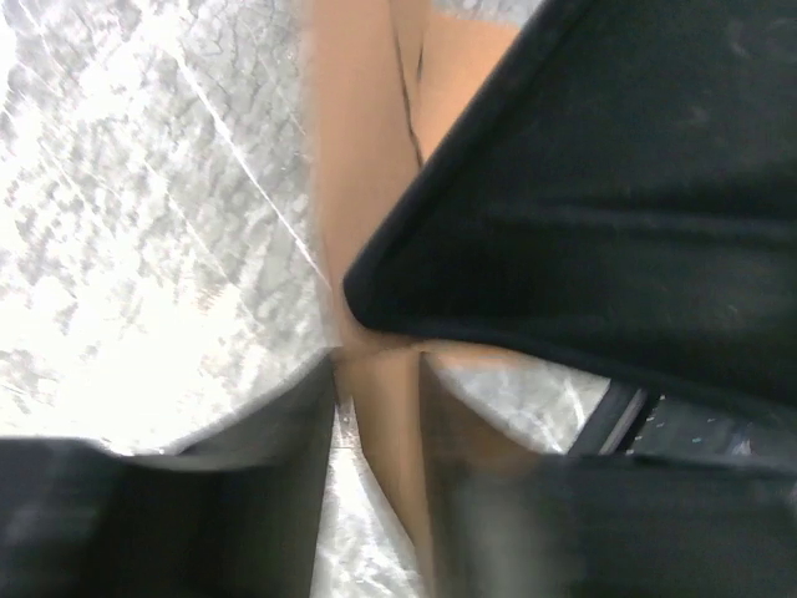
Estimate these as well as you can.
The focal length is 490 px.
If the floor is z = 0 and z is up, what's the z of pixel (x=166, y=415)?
approximately 0 centimetres
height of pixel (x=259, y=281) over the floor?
approximately 0 centimetres
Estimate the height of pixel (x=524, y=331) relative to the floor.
approximately 19 centimetres
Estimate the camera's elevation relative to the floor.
approximately 26 centimetres
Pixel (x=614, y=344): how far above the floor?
approximately 19 centimetres
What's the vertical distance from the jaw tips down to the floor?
approximately 11 centimetres
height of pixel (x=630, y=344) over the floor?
approximately 19 centimetres
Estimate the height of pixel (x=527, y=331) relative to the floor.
approximately 19 centimetres
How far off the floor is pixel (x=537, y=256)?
approximately 19 centimetres
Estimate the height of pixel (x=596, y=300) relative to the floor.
approximately 19 centimetres
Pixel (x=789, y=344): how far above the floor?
approximately 21 centimetres
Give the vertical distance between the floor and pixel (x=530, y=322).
approximately 19 centimetres
